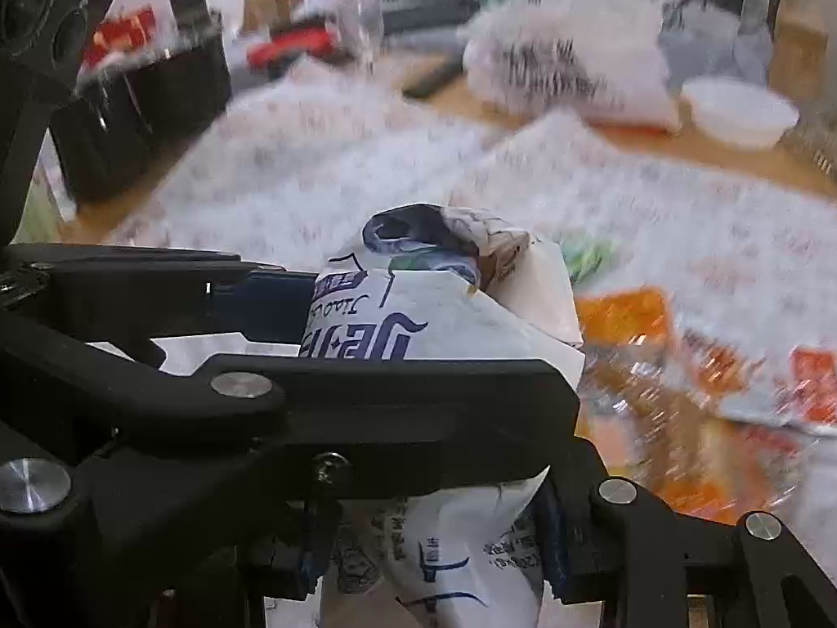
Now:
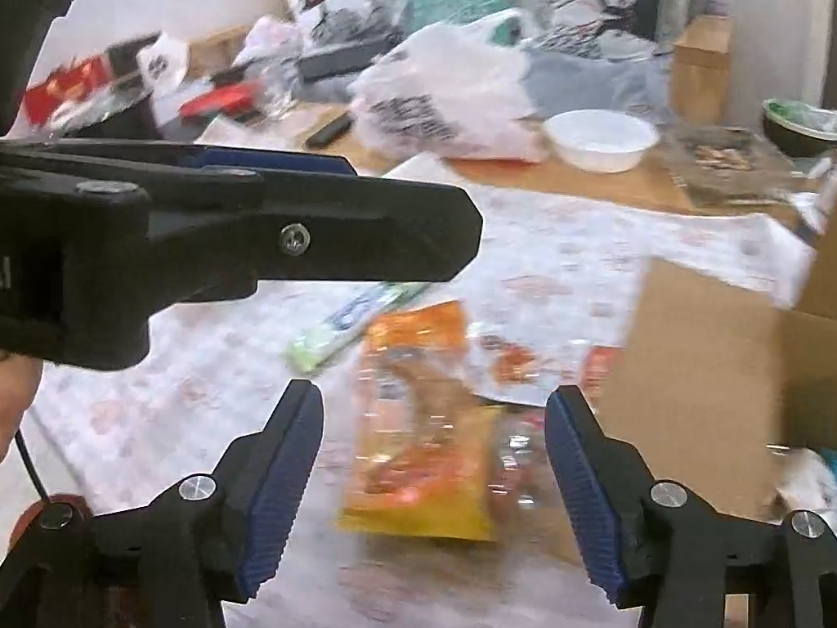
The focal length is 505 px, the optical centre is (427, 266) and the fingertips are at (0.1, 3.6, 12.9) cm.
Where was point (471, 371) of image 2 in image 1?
[683, 377]
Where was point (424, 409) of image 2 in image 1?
[647, 431]
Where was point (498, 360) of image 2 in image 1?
[703, 361]
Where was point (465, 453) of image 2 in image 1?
[719, 486]
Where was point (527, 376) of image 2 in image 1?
[739, 382]
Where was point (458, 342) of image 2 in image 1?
[662, 338]
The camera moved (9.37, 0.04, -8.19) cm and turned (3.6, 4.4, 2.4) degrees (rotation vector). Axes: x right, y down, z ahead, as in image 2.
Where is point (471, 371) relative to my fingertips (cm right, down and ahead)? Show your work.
In image 1: (683, 377)
Lens distortion: too large to triangulate
Estimated depth ≈ 32.7 cm
Right of the camera = (x - centre x) · depth / focal length = (471 - 427) · 32.7 / 505 = 2.8 cm
Down from the camera = (y - centre y) · depth / focal length = (371 - 266) · 32.7 / 505 = 6.8 cm
Offset = (right, down, depth) - fingertips = (2.8, 6.8, 32.7) - (0.1, 3.6, 12.9) = (2.7, 3.2, 19.8) cm
Between the fingers? no
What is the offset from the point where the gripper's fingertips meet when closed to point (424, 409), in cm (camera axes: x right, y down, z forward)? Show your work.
In image 1: (647, 431)
Lens distortion: too large to triangulate
Estimated depth ≈ 28.9 cm
Right of the camera ≈ -0.2 cm
Down from the camera ≈ 8.4 cm
Offset = (right, down, depth) - fingertips = (-0.2, 8.4, 28.9) - (0.1, 3.6, 12.9) = (-0.3, 4.8, 16.0) cm
Between the fingers? no
